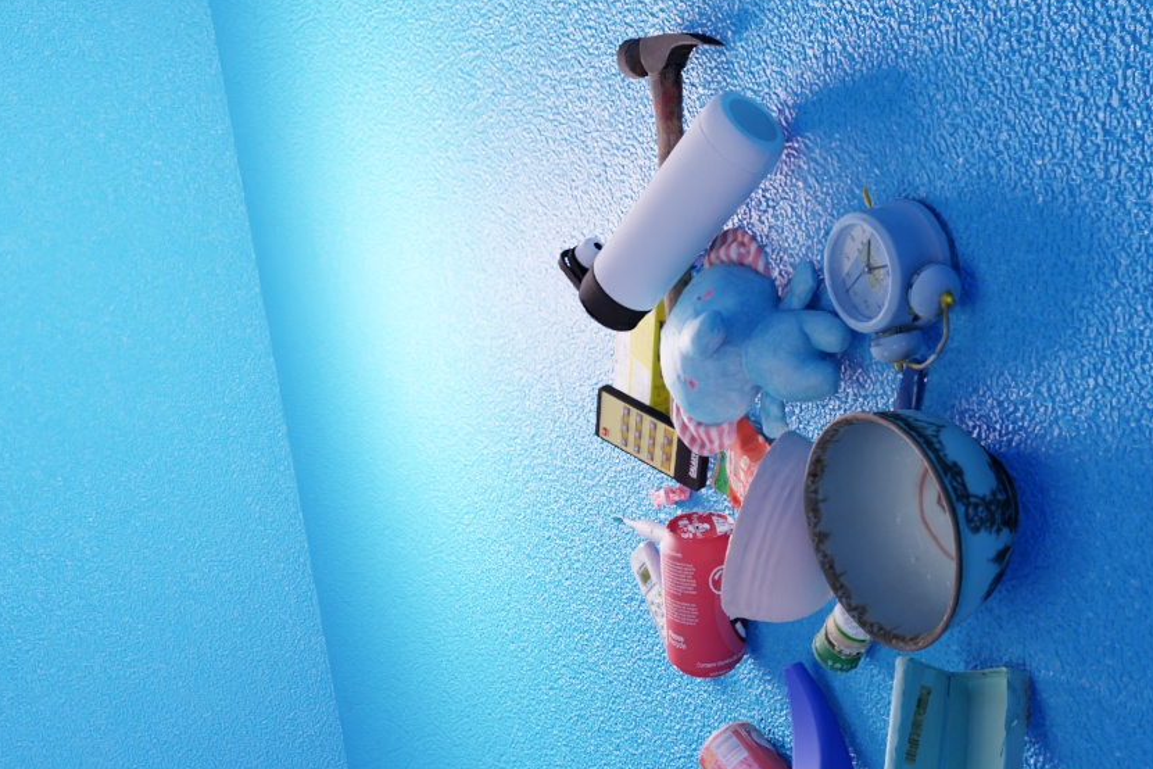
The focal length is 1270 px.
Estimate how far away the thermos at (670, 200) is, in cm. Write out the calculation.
Edges: (764, 107), (595, 320)
Physical size across the view ≈ 21.8 cm
Size in pixels = sqrt((764 - 595)^2 + (320 - 107)^2) = 272 px
Distance = focal length * physical size / size in pixels = 1270 * 21.8 / 272 = 101.8 cm
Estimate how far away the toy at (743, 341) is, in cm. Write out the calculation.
Edges: (725, 230), (723, 450)
Physical size across the view ≈ 17.0 cm
Size in pixels = sqrt((725 - 723)^2 + (450 - 230)^2) = 220 px
Distance = focal length * physical size / size in pixels = 1270 * 17.0 / 220 = 98.1 cm
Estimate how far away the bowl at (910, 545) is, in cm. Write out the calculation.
Edges: (910, 410), (910, 650)
Physical size across the view ≈ 15.9 cm
Size in pixels = 650 - 410 = 240 px
Distance = focal length * physical size / size in pixels = 1270 * 15.9 / 240 = 84.1 cm
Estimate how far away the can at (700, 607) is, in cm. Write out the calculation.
Edges: (691, 511), (709, 678)
Physical size across the view ≈ 15.4 cm
Size in pixels = sqrt((709 - 691)^2 + (678 - 511)^2) = 168 px
Distance = focal length * physical size / size in pixels = 1270 * 15.4 / 168 = 116.4 cm
